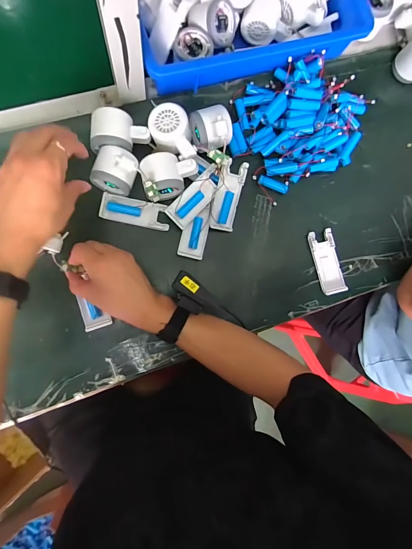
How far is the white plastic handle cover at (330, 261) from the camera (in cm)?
50.8
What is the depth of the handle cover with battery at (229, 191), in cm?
47.4
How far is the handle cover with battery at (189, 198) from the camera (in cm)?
47.5
